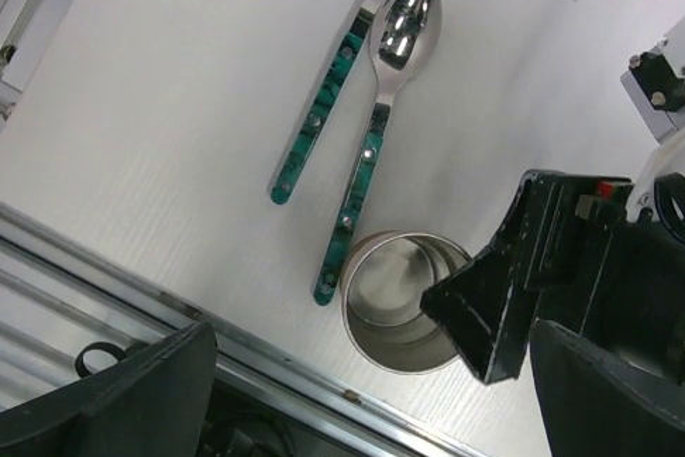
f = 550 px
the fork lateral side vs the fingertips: Left
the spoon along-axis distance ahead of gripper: 239 mm
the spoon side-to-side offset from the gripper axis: 20 mm right
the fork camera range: 340 mm
